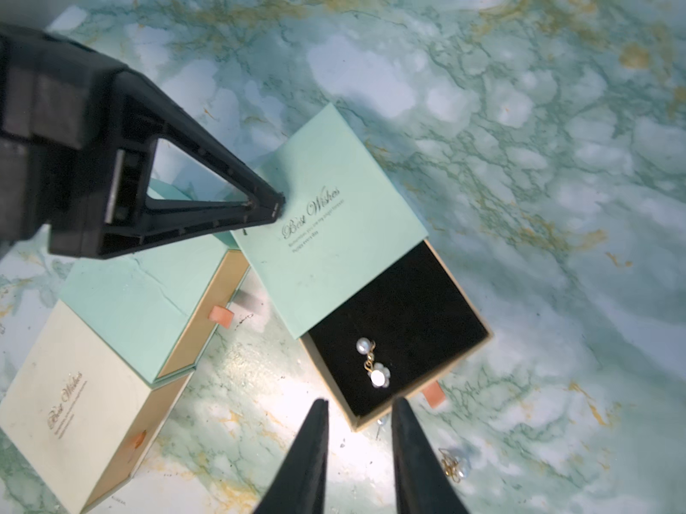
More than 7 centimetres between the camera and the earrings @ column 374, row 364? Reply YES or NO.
YES

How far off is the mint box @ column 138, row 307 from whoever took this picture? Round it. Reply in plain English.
It's 18 centimetres away.

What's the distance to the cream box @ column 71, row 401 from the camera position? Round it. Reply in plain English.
Its depth is about 19 centimetres.

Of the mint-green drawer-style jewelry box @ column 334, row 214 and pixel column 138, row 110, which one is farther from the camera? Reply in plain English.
That's the mint-green drawer-style jewelry box @ column 334, row 214.

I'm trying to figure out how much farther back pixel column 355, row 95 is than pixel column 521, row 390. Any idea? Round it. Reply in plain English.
Around 3 centimetres, I think.

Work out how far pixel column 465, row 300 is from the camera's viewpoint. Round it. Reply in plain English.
Its depth is about 14 centimetres.

